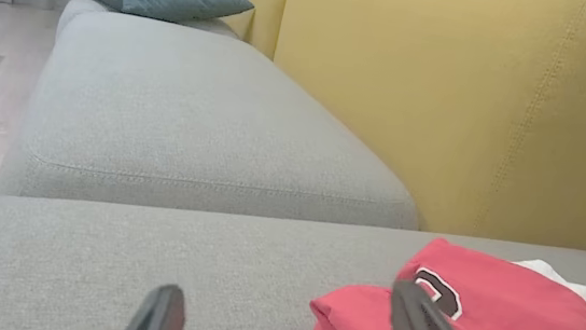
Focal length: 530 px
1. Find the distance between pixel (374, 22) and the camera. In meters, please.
1.102 m
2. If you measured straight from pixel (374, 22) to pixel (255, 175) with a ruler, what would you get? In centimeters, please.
55.8 cm
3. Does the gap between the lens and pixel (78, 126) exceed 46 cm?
Yes
